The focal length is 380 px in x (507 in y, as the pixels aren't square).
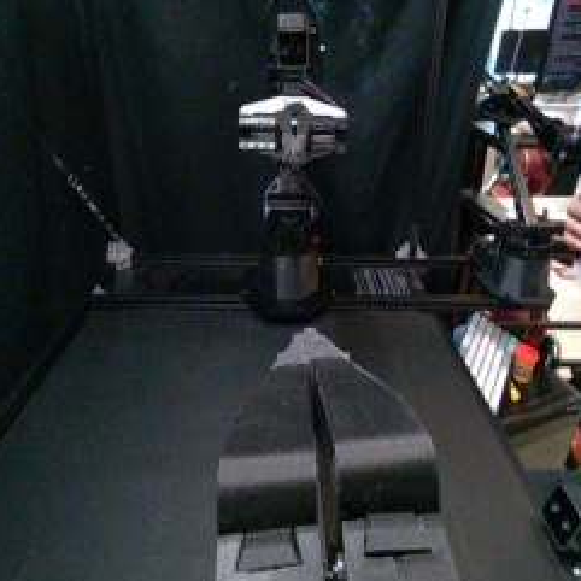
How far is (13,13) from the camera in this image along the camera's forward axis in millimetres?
597

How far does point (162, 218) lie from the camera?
0.96m

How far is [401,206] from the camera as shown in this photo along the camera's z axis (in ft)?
3.14

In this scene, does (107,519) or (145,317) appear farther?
(145,317)

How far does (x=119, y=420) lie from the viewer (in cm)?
55.0

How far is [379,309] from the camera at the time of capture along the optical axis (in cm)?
78.3

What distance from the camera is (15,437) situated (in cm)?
52.5

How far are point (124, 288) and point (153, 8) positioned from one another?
1.492 ft

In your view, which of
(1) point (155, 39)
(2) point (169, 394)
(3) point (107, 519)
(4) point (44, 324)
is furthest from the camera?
(1) point (155, 39)

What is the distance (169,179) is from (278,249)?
0.37 m

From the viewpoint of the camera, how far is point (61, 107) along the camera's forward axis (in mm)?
716

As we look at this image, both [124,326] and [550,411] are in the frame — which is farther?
[550,411]

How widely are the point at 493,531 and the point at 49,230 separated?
781mm

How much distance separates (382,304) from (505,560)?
1.399 feet

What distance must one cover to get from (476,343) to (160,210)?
830 millimetres

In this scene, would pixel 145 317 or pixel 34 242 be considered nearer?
pixel 34 242

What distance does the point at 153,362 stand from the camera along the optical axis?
647 millimetres

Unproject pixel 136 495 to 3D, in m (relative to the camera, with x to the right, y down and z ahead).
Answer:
(-0.191, 0.190, 0.465)

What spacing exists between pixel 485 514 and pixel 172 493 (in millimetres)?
387

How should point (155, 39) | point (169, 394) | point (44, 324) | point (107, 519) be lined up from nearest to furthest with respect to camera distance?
point (107, 519) < point (169, 394) < point (44, 324) < point (155, 39)

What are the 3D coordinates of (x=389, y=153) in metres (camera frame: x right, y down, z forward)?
(0.240, -0.250, 0.913)

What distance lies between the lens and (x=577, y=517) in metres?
0.40

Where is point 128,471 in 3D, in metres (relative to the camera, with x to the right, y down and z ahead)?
(-0.210, 0.176, 0.489)
